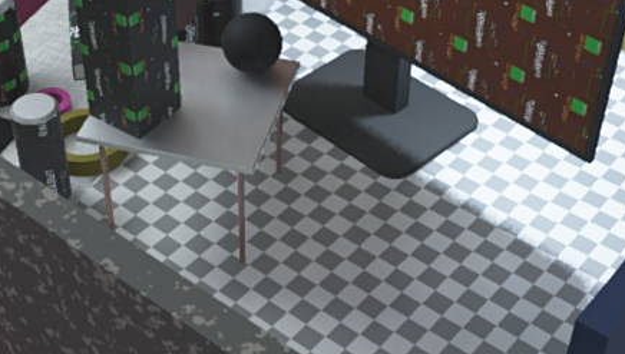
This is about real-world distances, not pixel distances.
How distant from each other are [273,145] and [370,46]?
17.1 cm

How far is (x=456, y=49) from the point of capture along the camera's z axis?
124.1cm

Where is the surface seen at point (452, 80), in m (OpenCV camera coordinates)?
(0.159, -0.110, 1.272)

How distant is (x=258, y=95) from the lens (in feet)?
3.87

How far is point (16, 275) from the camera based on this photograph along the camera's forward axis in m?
0.59

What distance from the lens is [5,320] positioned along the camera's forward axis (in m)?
0.64

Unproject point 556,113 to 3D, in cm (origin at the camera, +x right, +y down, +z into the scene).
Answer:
(25.7, -6.7, 118.0)

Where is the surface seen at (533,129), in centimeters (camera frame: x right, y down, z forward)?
(24.0, -5.2, 121.6)

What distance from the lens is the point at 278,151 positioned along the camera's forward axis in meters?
1.29

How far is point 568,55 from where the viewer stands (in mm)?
1130

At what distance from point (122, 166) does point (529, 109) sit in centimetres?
47.8

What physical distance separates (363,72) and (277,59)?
28.6cm

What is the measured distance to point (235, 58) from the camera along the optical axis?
1.17 metres

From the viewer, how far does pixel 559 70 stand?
1.15 metres

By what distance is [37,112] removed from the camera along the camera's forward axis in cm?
117.8
